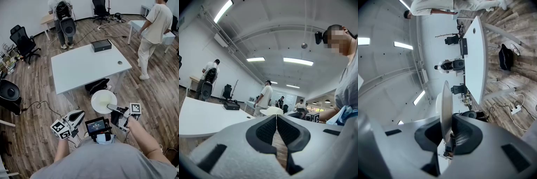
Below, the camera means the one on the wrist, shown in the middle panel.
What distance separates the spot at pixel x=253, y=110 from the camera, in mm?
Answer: 3452 mm, roughly.
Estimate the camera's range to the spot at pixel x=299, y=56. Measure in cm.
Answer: About 212.0 cm.
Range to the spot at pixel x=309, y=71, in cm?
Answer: Roughly 272.1 cm.
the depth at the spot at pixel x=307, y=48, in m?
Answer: The spot at pixel x=307, y=48 sits about 1.484 m away.
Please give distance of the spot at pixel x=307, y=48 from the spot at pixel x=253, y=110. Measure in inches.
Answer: Looks like 178.9 in.
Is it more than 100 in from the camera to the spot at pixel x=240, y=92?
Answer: yes
